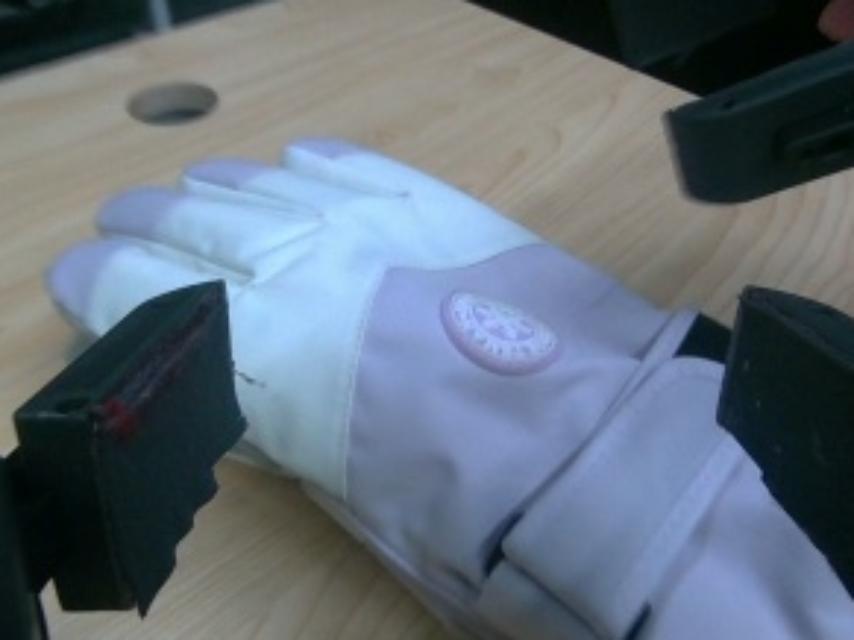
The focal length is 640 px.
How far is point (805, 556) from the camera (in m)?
0.125
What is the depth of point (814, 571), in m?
0.123
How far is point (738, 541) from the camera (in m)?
0.127
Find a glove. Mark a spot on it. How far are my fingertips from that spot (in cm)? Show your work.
Where the fingertips would meet: at (474, 342), depth ~ 11.4 cm
Glove: at (473, 397), depth ~ 14.4 cm
Ahead = object depth - fingertip depth = 14.4 - 11.4 = 3.0 cm
Right of the fingertips ~ 0.3 cm
Down from the fingertips ~ 1.5 cm
Distance = sqrt(ahead**2 + right**2 + down**2) = sqrt(3.0**2 + 0.3**2 + 1.5**2) = 3.4 cm
